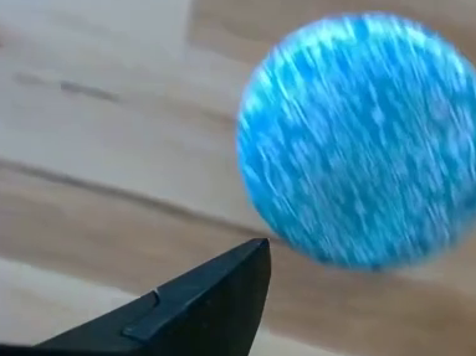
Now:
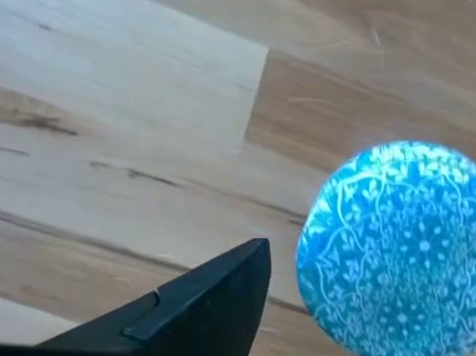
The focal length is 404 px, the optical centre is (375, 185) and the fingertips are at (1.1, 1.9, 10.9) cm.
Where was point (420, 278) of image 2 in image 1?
[377, 158]
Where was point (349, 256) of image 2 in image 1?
[296, 137]
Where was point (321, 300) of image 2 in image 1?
[269, 194]
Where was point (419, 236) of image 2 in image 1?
[371, 104]
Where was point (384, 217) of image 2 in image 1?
[329, 83]
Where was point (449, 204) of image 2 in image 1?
[402, 61]
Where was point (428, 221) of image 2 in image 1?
[379, 85]
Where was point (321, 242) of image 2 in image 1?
[263, 122]
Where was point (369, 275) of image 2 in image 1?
[320, 159]
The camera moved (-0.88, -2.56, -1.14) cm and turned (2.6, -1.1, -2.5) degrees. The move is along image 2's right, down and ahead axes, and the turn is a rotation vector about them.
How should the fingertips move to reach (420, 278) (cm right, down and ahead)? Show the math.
Same point in image 1: (377, 158)
Lens distortion: small
Corrected for the turn = (377, 158) rotated by (-2.6, 1.1, 2.5) degrees = (386, 177)
Shift in y = 177 − 278 = -101 px
Pixels from centre = 177 − 185 = -8 px
Depth = (focal length × move down − pixels from centre × move ahead) / shift = (404 × (-2.56) − (-8) × (-1.14)) / (-101) = (-1034.24 − 9.12) / (-101) = -1043.36 / (-101) = 10.3 cm
Right of the camera = (x − centre x) × depth / focal length = (420 − 375) × 10.3 / 404 = 1.1 cm
Down from the camera = (y − centre y) × depth / focal length = (278 − 185) × 10.3 / 404 = 2.4 cm
Offset = (right, down, depth) − fingertips = (1.1, 2.4, 10.3) − (1.1, 1.9, 10.9) = (0.0, 0.5, -0.6) cm
Between the fingers? yes
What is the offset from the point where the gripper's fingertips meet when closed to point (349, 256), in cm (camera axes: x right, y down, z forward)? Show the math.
Same point in image 1: (296, 137)
Lens distortion: small
Corrected for the turn = (296, 137) rotated by (-2.6, 1.1, 2.5) degrees = (306, 152)
Shift in y = 152 − 256 = -104 px
Pixels from centre = 152 − 185 = -33 px
Depth = (focal length × move down − pixels from centre × move ahead) / shift = (404 × (-2.56) − (-33) × (-1.14)) / (-104) = (-1034.24 − 37.62) / (-104) = -1071.86 / (-104) = 10.3 cm
Right of the camera = (x − centre x) × depth / focal length = (349 − 375) × 10.3 / 404 = -0.7 cm
Down from the camera = (y − centre y) × depth / focal length = (256 − 185) × 10.3 / 404 = 1.8 cm
Offset = (right, down, depth) − fingertips = (-0.7, 1.8, 10.3) − (1.1, 1.9, 10.9) = (-1.8, -0.1, -0.6) cm
Between the fingers? yes
